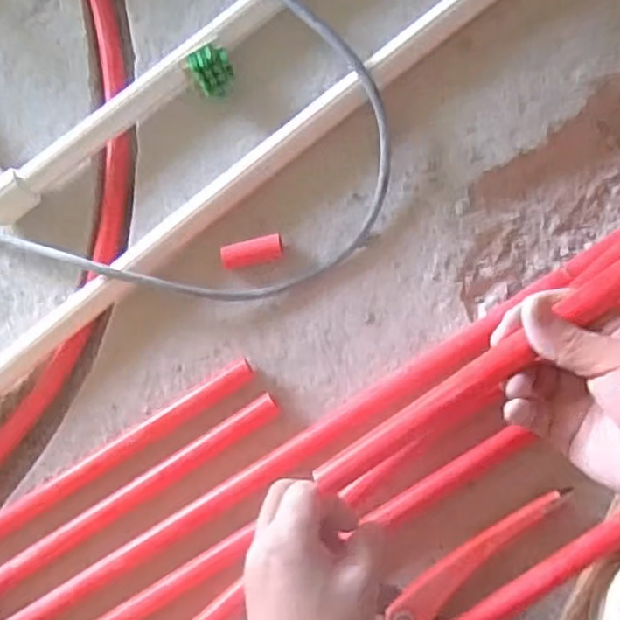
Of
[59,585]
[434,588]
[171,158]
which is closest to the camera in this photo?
[434,588]

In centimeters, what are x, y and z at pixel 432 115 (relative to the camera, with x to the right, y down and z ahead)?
(10.3, -16.1, 57.5)

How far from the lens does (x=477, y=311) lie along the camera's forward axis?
550mm

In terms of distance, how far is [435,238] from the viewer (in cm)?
56.0

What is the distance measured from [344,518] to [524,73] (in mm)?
391

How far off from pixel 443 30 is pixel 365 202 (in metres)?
0.156

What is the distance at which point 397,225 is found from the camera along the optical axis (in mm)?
565

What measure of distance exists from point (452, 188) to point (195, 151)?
0.228 meters

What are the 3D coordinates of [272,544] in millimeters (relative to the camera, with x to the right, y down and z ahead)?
(-22, 140, 382)

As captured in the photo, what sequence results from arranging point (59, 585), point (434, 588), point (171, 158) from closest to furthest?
point (434, 588)
point (59, 585)
point (171, 158)

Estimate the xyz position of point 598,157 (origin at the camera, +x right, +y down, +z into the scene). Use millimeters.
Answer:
(241, -125, 569)

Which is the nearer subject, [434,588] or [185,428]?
[434,588]

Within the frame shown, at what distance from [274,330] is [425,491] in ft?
0.608

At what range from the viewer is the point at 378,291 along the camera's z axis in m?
0.560

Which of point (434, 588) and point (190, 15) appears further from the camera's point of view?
point (190, 15)

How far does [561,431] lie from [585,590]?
0.546ft

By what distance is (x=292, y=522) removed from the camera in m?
0.386

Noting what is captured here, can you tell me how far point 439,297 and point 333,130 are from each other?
16.6cm

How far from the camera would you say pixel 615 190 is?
56.3 centimetres

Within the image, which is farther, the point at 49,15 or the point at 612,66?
the point at 49,15

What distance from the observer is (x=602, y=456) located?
14.80 inches

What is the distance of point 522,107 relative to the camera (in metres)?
0.566

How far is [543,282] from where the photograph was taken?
0.530 metres
